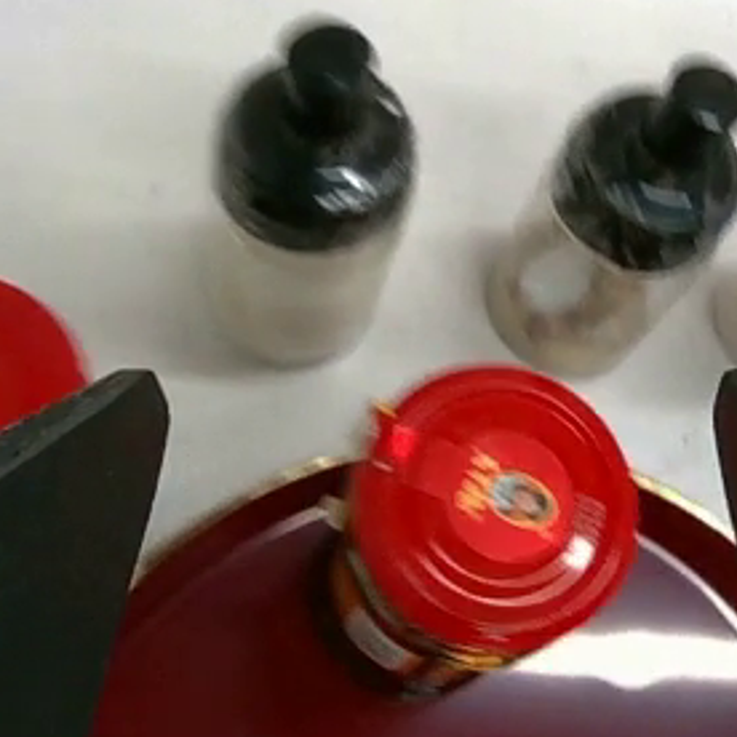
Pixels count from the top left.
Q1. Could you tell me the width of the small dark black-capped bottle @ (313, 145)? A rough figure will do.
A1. 0.06 m

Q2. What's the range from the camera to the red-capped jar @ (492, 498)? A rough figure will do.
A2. 0.23 m

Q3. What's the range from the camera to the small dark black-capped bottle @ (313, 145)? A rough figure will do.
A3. 0.29 m

